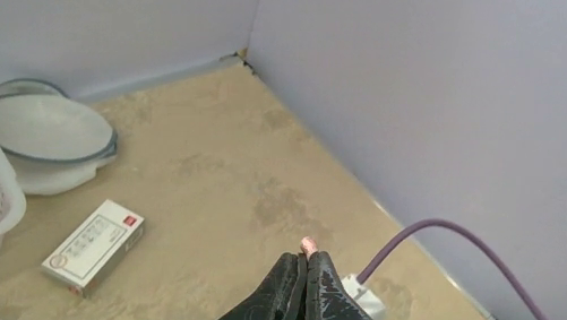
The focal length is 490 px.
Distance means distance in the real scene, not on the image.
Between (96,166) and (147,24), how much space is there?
24.9cm

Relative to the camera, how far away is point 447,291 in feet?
2.274

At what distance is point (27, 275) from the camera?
1.893ft

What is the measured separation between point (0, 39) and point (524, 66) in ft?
2.128

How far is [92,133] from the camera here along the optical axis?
69.8 centimetres

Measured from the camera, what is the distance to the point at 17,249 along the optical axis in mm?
595

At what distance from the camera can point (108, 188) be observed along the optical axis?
0.679m

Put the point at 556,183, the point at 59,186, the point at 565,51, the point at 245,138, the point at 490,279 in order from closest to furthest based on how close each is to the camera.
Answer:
the point at 565,51 < the point at 556,183 < the point at 59,186 < the point at 490,279 < the point at 245,138

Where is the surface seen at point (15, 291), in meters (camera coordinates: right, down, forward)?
(-0.295, 0.146, 0.561)

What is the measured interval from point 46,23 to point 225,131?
0.283m

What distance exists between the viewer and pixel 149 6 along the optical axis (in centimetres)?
75.9

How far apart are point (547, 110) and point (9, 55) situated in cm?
68.5

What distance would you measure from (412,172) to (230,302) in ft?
1.121

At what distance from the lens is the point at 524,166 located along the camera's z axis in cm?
60.2

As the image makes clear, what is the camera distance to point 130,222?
61.2cm

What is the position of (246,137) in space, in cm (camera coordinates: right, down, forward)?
(-5.8, -3.6, 80.3)

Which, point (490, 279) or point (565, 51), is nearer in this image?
point (565, 51)

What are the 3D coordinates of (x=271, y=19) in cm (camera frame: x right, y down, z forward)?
(-1.9, -24.9, 88.7)

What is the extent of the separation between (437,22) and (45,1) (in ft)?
1.648

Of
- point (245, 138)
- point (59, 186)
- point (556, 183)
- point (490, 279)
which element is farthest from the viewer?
point (245, 138)

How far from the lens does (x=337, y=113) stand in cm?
83.5

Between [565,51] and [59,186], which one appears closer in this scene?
[565,51]
